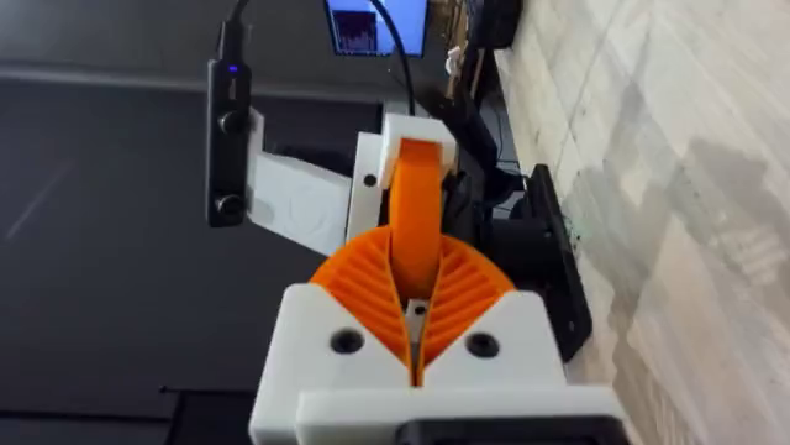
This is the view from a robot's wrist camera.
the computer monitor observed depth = 1677mm
